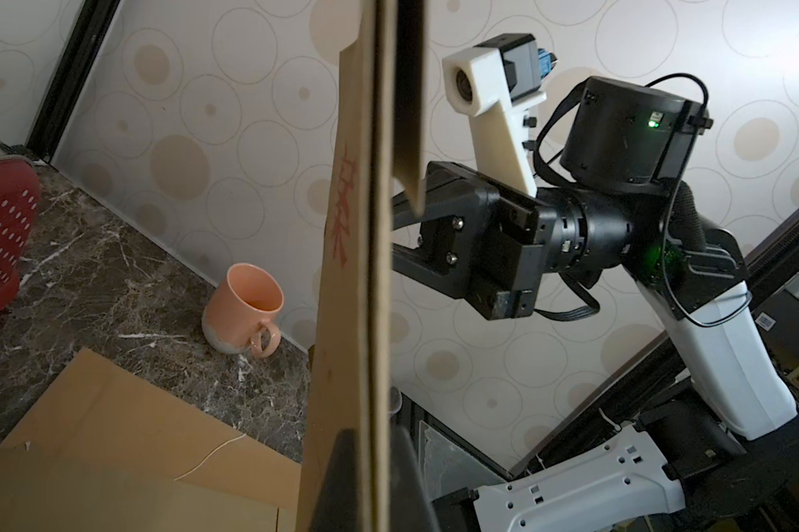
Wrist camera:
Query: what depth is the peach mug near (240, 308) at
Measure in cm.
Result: 58.6
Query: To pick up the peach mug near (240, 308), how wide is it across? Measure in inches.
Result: 3.9
